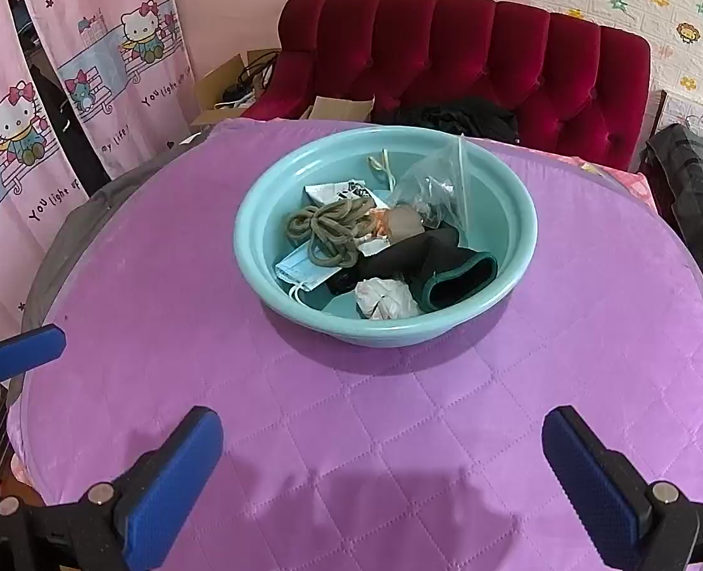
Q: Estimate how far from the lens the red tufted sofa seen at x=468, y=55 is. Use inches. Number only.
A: 39.7
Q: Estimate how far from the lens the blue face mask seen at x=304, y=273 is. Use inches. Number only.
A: 14.0
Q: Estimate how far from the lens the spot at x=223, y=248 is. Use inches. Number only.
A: 18.0
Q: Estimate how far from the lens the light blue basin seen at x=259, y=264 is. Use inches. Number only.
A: 12.7
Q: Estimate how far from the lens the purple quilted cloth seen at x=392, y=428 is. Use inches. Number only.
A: 12.1
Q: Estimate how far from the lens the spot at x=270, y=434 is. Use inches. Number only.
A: 12.4
